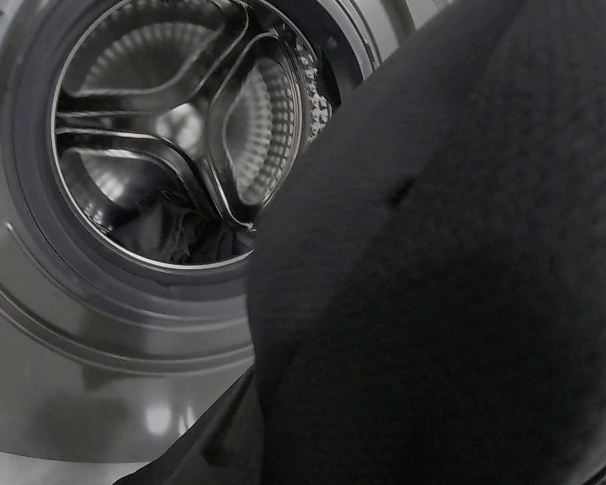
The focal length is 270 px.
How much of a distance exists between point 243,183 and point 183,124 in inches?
6.69

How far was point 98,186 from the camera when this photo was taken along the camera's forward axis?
37.0cm

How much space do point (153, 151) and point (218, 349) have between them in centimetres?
33.9

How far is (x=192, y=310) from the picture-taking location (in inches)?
9.11

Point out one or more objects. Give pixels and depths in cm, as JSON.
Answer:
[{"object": "cloth", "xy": [169, 235], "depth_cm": 34.5}]

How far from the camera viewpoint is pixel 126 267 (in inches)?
8.88

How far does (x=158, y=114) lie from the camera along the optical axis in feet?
1.22

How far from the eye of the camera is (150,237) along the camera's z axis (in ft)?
1.08

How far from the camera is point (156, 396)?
9.62 inches

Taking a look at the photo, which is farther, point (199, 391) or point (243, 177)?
point (243, 177)

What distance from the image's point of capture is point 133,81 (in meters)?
0.33

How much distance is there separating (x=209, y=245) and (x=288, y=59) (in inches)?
15.58

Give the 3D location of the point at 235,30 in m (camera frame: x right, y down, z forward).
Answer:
(-0.113, -0.380, 0.381)

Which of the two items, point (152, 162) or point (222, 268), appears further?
point (152, 162)

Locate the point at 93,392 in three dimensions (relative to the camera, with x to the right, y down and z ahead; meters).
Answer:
(-0.206, 0.156, 0.201)

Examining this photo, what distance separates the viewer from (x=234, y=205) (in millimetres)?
526

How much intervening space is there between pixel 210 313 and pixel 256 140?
0.38 metres

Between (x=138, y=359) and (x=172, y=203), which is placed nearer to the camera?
(x=138, y=359)
